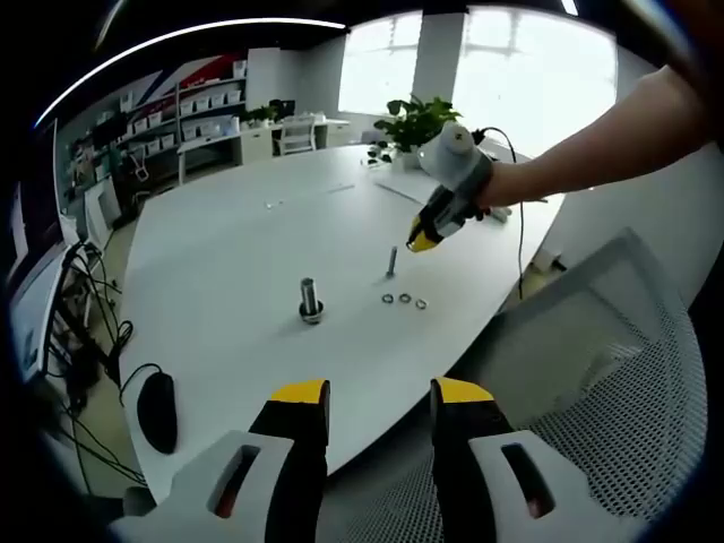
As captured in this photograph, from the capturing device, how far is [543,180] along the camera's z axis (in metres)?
0.23

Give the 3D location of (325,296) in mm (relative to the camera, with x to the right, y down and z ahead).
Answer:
(-81, 34, 373)

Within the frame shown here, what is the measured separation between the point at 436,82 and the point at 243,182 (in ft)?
9.22

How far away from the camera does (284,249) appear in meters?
0.46

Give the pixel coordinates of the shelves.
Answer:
(198, 108)

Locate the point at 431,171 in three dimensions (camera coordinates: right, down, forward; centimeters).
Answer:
(6.6, -12.4, 26.3)

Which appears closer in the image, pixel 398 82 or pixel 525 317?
pixel 525 317

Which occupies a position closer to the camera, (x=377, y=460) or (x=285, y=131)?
(x=377, y=460)

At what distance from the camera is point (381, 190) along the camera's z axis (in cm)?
74.8

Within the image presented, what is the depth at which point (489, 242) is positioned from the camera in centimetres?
56.6

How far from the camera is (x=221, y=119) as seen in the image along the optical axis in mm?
2815

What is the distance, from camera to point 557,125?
152.4 cm

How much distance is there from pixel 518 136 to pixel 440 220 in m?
2.56

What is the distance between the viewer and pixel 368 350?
308 mm

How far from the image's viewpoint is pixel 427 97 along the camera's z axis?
2408mm

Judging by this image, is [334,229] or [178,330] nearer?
[178,330]

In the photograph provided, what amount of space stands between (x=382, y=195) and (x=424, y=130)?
47.1 centimetres

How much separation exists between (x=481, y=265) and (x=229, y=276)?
20.00 inches
